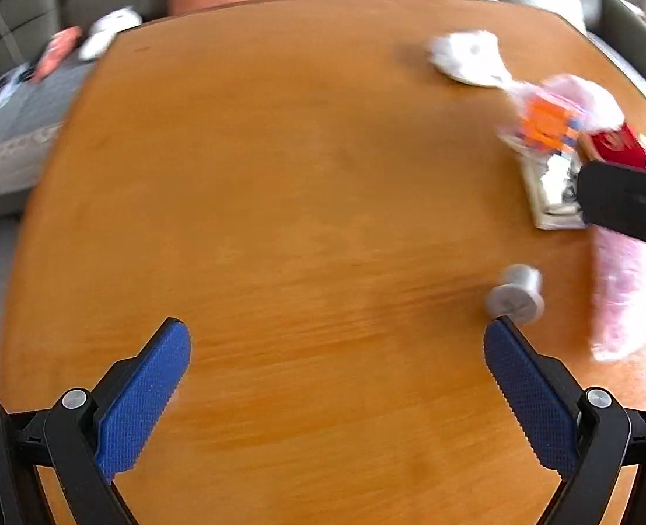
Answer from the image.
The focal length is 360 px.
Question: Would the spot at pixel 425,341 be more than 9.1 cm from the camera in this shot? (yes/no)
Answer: yes

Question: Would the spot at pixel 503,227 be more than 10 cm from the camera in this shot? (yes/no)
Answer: yes

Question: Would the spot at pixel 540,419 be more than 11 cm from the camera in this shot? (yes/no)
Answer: no

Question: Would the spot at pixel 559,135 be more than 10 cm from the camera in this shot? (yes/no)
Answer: yes

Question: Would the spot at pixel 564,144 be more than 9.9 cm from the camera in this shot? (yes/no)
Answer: yes

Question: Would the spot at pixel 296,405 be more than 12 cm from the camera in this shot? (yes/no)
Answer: yes

